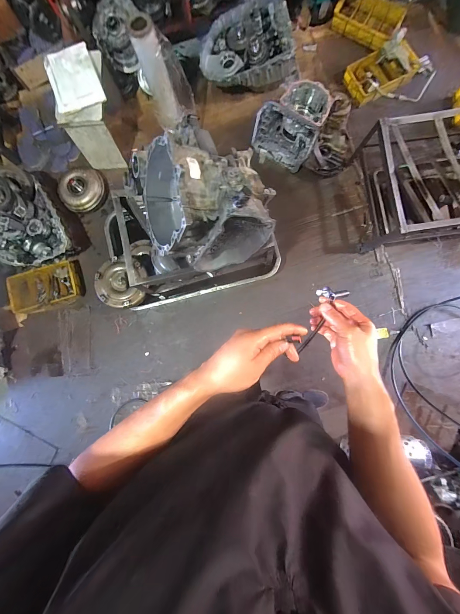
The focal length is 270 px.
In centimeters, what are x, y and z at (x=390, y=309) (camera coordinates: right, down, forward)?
(78.9, 1.2, 130.8)

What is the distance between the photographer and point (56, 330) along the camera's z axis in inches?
57.01

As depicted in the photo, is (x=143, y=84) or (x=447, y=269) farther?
(x=143, y=84)

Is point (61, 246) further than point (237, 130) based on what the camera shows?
No

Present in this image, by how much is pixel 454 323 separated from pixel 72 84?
6.928 ft

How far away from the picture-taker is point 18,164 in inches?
62.05

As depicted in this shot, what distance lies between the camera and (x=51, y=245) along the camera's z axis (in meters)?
1.322

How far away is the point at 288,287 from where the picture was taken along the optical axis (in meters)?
1.405

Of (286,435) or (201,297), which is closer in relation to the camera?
(286,435)

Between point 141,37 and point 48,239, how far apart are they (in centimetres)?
95.3

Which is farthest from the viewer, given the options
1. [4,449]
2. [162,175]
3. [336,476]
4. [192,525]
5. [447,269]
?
[4,449]

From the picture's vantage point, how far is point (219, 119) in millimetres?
1611

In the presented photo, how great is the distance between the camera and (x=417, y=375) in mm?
1261

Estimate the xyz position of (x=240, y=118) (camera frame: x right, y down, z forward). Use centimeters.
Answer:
(5.7, -105.2, 148.4)

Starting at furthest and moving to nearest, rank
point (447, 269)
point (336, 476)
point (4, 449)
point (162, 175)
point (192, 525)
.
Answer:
point (4, 449), point (447, 269), point (162, 175), point (336, 476), point (192, 525)

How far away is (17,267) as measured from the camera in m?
1.422

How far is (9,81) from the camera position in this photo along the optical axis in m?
1.563

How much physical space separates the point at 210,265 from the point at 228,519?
2.926 ft

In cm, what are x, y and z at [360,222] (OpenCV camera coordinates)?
(68.5, -44.1, 139.4)

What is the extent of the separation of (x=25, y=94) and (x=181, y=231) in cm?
177.5

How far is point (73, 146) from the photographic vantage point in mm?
1544

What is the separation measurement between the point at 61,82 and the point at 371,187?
155.6 centimetres

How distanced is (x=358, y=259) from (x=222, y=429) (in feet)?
4.152
